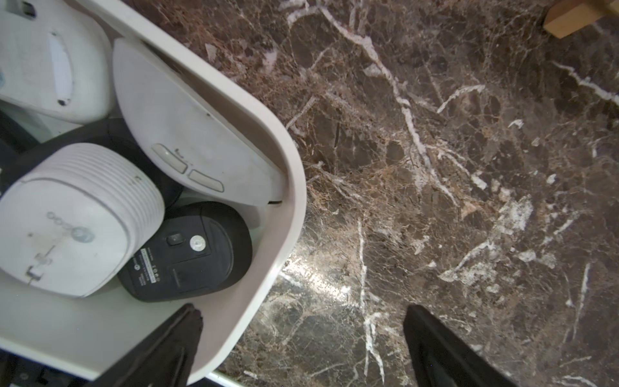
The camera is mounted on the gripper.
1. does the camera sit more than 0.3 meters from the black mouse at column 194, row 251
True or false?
False.
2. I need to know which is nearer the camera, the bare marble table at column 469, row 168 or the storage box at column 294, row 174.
storage box
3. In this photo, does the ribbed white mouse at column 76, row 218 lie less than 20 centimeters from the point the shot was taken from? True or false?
True.
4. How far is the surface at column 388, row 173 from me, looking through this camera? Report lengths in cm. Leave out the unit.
17
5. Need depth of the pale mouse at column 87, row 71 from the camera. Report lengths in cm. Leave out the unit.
11
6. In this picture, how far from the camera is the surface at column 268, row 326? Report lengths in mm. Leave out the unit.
194
